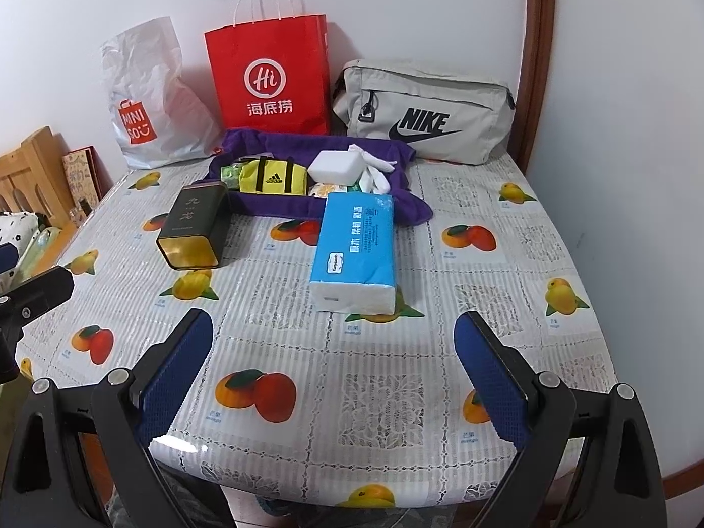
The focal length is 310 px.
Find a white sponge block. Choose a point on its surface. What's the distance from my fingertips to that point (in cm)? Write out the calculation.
Where the fingertips would meet: at (336, 311), depth ≈ 12.9 cm
White sponge block: at (334, 166), depth ≈ 47.5 cm
Ahead = object depth - fingertip depth = 47.5 - 12.9 = 34.6 cm
Right of the fingertips ≈ -0.1 cm
Down from the fingertips ≈ -12.8 cm
Distance = √(ahead² + right² + down²) = √(34.6² + (-0.1)² + (-12.8)²) = 36.9 cm
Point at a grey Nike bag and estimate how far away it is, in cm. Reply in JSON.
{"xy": [452, 116], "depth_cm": 53.1}
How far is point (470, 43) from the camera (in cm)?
58.0
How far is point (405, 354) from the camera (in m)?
0.295
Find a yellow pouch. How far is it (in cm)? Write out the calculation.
Pixel: (261, 176)
Opposite edges: (240, 174), (307, 177)
Size in the image = √((307 - 240)² + (177 - 174)²) = 67 px
True size ≈ 10.8 cm
Distance from the camera = focal length × true size / size in the image = 310 × 10.8 / 67 = 50.0 cm
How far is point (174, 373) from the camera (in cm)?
7.7
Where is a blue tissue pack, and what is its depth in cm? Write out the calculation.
Pixel: (354, 262)
Opposite edges: (315, 253), (393, 253)
Size in the image = 393 - 315 = 78 px
True size ≈ 8.4 cm
Distance from the camera = focal length × true size / size in the image = 310 × 8.4 / 78 = 33.4 cm
